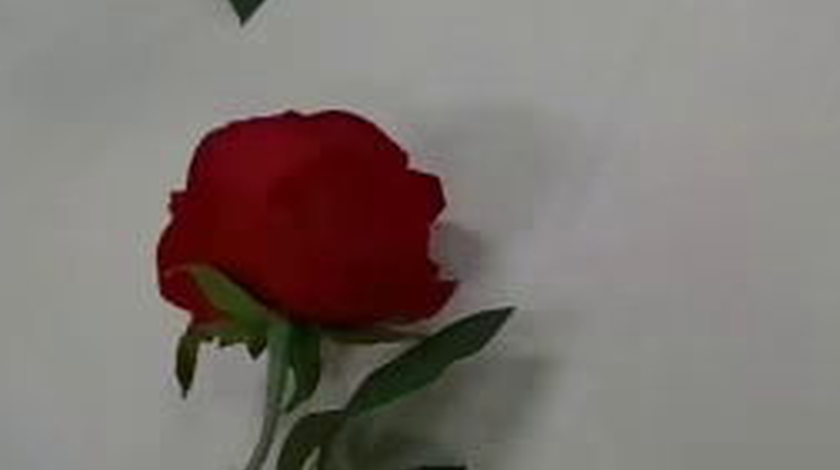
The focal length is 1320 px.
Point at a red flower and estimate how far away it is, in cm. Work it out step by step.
Pixel: (331, 221)
Opposite edges: (166, 231), (438, 214)
Size in the image = √((438 - 166)² + (231 - 214)²) = 273 px
Physical size ≈ 8.0 cm
Distance from the camera = focal length · physical size / size in the image = 1320 · 8.0 / 273 = 38.7 cm
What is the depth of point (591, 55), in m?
0.42
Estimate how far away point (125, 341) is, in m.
0.50
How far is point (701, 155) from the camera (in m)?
0.38
